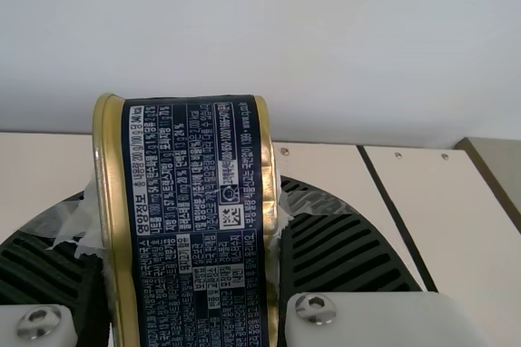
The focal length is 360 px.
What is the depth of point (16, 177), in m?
0.38
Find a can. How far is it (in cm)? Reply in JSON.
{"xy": [197, 244], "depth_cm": 9.6}
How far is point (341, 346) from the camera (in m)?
0.06
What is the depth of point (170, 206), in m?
0.09
